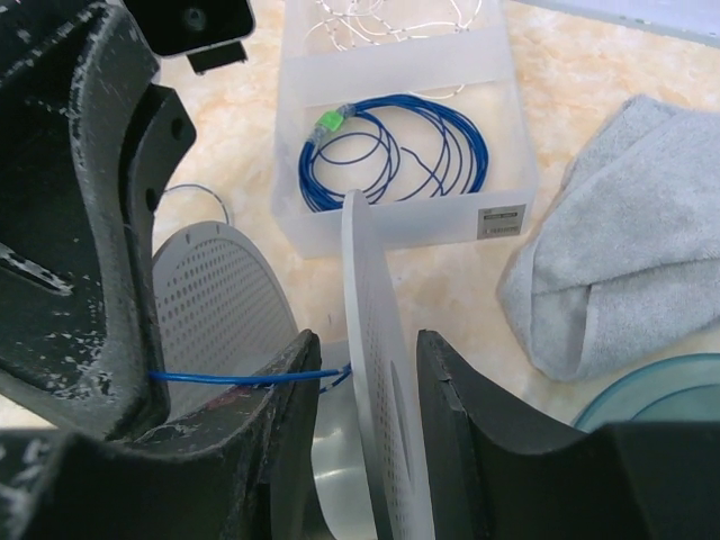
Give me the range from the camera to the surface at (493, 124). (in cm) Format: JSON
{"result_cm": 38}
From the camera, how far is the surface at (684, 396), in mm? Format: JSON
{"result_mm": 204}
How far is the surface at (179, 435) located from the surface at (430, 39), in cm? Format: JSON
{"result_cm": 37}
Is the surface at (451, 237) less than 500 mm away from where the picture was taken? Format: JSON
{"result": true}
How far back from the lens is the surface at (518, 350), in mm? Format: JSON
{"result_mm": 306}
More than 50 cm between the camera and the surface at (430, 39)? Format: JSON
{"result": false}
